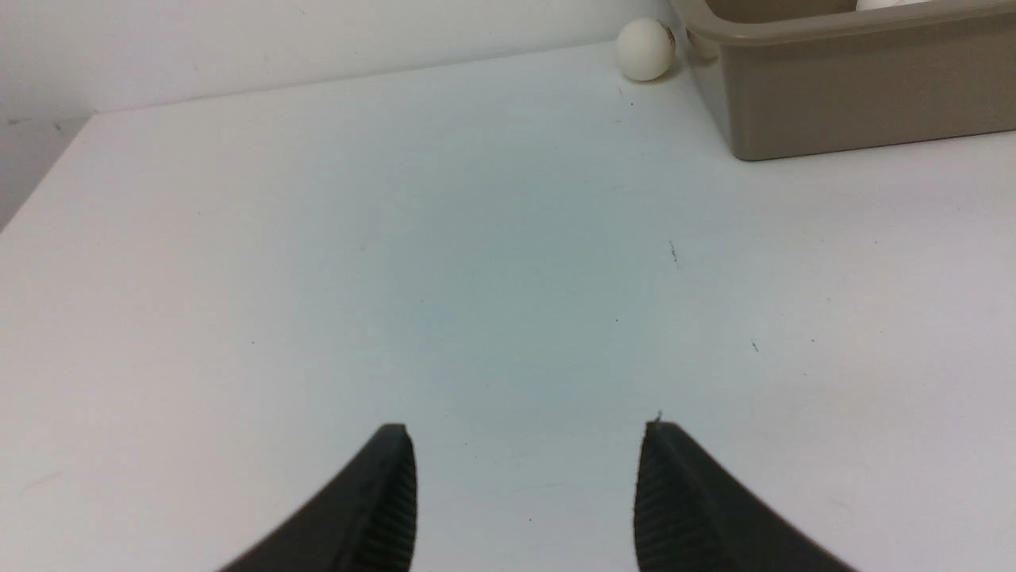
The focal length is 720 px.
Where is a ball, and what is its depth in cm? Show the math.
Pixel: (647, 36)
Edges: (617, 49), (674, 49)
Span in pixels = 674 - 617 = 57 px
Actual span ≈ 3.9 cm
Depth = focal length × actual span / span in pixels = 720 × 3.9 / 57 = 49.3 cm
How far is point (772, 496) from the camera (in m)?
0.262
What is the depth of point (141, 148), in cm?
53.5
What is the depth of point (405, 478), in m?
0.105
